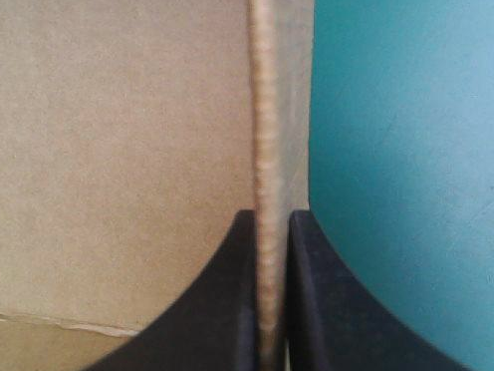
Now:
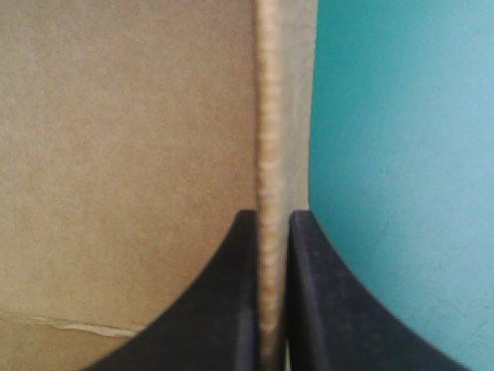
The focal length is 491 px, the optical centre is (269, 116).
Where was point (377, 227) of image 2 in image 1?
[384, 116]
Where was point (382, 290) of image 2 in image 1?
[389, 174]
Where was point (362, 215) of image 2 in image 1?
[368, 107]
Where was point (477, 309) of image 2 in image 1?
[481, 185]
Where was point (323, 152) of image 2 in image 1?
[329, 49]
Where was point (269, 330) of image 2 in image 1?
moved
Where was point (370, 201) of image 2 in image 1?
[377, 93]
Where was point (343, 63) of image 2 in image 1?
out of view
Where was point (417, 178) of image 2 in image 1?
[423, 66]
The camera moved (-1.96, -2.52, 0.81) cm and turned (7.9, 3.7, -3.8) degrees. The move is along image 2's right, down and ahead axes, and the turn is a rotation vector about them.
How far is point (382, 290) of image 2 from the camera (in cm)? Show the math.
Same point in image 1: (389, 174)
Lens distortion: small
Without the rotation = (389, 174) rotated by (-7.9, -3.7, 3.8) degrees = (352, 250)
Shift in y = 250 - 290 = -40 px
Pixels from centre = 250 - 116 = 134 px
Depth = (focal length * move down - pixels from centre * move ahead) / shift = (491 * (-2.52) - 134 * 0.81) / (-40) = (-1237.32 - 108.54) / (-40) = -1345.86 / (-40) = 33.6 cm
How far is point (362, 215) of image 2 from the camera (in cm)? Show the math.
Same point in image 1: (368, 107)
Lens distortion: small
Without the rotation = (368, 107) rotated by (-7.9, -3.7, 3.8) degrees = (334, 180)
Shift in y = 180 - 215 = -35 px
Pixels from centre = 180 - 116 = 64 px
Depth = (focal length * move down - pixels from centre * move ahead) / shift = (491 * (-2.52) - 64 * 0.81) / (-35) = (-1237.32 - 51.84) / (-35) = -1289.16 / (-35) = 36.8 cm
